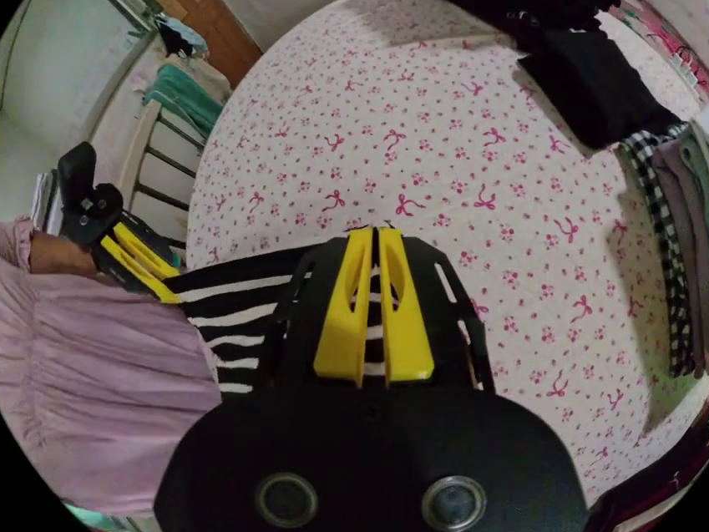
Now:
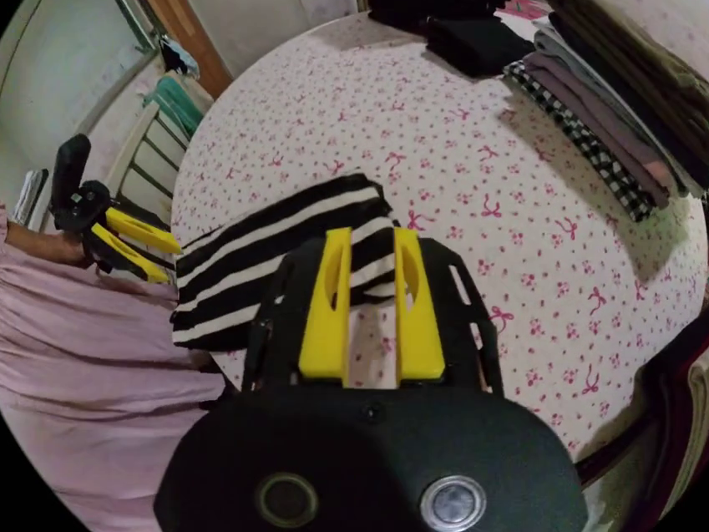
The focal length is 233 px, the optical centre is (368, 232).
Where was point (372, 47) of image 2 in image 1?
[437, 44]
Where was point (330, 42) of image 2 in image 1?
[374, 24]
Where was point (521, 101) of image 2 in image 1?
[634, 202]
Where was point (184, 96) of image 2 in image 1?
[191, 84]
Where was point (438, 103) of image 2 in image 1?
[543, 201]
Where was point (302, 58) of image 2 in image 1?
[335, 51]
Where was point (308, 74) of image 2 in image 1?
[346, 87]
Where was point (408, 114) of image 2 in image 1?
[502, 221]
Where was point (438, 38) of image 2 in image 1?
[544, 61]
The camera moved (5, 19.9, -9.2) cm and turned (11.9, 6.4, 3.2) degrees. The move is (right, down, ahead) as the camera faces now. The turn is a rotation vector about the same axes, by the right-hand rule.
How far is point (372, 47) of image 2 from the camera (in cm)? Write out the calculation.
In image 1: (437, 44)
Lens distortion: too large to triangulate
Estimated depth ≈ 45.0 cm
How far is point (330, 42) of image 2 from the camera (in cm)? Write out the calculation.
In image 1: (374, 24)
Lens distortion: too large to triangulate
Estimated depth ≈ 51.1 cm
